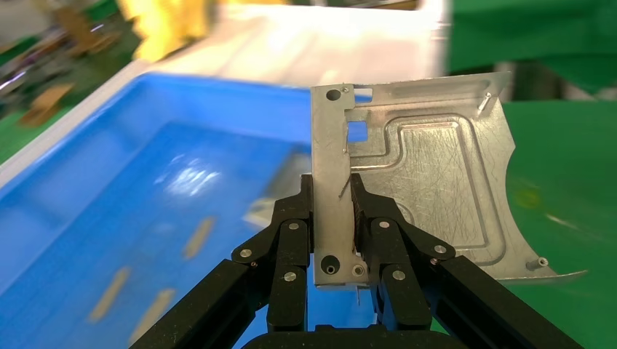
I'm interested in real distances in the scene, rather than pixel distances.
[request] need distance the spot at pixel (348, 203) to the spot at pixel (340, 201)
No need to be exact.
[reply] 4 mm
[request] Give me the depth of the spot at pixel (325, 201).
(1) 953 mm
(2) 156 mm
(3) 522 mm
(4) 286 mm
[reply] 2
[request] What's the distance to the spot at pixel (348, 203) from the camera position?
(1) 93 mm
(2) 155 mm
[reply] 2
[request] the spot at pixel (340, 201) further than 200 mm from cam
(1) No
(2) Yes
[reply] 1
